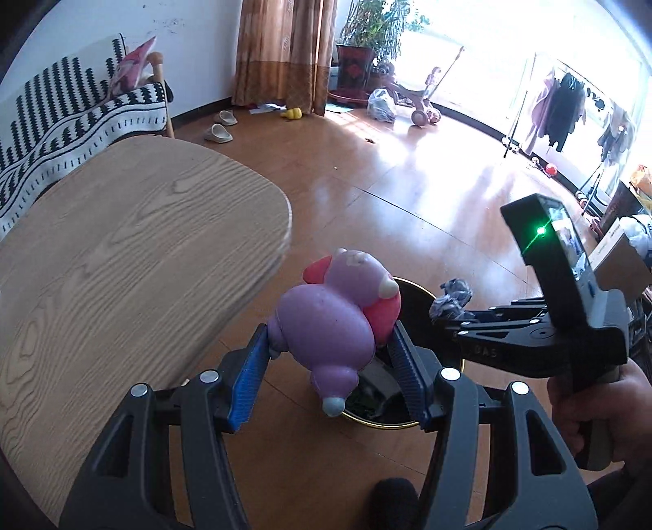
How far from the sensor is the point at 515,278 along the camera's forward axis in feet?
2.573

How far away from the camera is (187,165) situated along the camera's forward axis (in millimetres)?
259

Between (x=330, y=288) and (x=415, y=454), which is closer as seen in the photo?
(x=330, y=288)

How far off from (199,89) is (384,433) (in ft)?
7.578

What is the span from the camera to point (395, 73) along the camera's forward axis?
1.846m

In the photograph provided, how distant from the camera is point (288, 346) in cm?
10.3

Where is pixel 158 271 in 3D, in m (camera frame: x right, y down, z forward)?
(-0.126, 0.006, 0.158)

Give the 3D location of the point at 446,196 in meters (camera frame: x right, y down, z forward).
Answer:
(0.580, -0.329, 1.085)

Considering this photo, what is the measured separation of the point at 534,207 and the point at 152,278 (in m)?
0.256

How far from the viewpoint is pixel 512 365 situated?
0.105 meters

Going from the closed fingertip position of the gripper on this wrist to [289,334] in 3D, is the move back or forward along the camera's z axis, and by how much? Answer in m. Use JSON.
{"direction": "back", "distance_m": 0.030}

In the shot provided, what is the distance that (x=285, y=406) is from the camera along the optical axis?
480mm

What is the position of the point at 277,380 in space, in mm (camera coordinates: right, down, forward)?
(-110, 263, 518)

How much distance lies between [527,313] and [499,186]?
1.573 metres

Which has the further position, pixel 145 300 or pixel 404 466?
pixel 404 466

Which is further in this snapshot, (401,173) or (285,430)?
(401,173)

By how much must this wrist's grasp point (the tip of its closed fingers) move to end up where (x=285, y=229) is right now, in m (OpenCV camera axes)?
(-0.032, -0.062, 0.066)

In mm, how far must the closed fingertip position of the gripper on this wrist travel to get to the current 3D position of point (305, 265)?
610

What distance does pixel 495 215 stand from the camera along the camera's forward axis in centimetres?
105.5

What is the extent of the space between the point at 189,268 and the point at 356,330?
0.435ft

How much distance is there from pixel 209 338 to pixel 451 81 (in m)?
3.291

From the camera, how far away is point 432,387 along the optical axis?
6.9 centimetres

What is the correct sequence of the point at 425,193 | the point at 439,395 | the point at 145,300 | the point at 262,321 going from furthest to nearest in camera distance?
the point at 425,193 > the point at 262,321 > the point at 145,300 > the point at 439,395

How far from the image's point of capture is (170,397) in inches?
2.52

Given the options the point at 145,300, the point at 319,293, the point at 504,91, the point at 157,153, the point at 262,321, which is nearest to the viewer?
the point at 319,293

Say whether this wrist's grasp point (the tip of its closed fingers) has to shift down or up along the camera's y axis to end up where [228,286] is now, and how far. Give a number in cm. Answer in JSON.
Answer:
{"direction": "up", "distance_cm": 2.0}

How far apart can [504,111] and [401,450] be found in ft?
10.775
